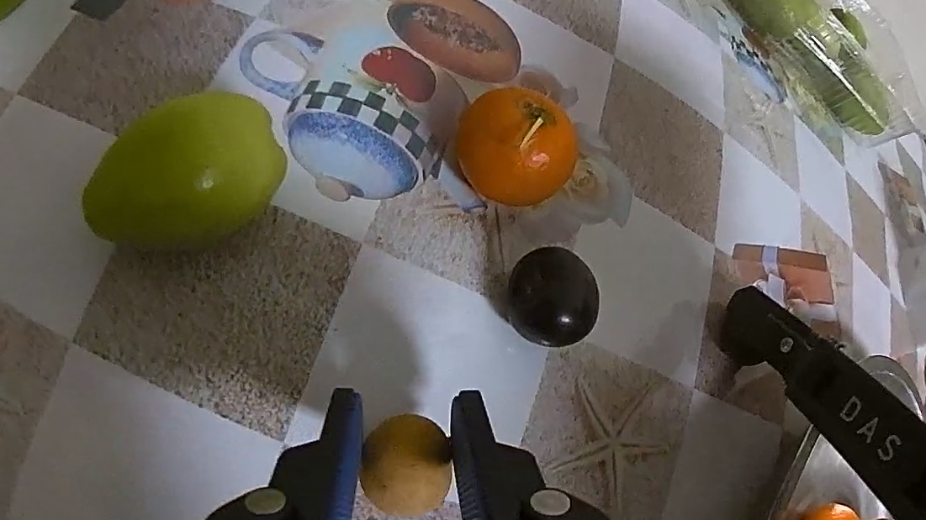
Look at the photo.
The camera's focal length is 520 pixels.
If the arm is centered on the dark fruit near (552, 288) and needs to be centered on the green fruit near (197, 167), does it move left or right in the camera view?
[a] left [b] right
a
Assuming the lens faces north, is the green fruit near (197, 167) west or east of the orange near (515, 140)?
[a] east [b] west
b
